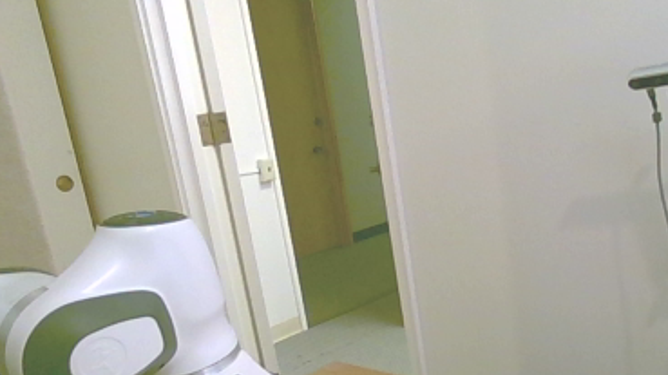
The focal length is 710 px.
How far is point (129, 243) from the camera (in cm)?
54.8
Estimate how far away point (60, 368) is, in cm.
49.8
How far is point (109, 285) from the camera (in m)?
0.533
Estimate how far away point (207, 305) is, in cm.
59.1
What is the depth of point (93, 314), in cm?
51.0
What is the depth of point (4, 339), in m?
0.518
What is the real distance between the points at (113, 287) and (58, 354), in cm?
6.3
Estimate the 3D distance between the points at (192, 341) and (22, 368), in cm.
12.6
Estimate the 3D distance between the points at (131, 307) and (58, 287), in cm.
5.5
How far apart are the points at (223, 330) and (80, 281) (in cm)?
12.5
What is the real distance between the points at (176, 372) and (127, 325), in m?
0.079
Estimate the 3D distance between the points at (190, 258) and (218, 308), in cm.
5.2
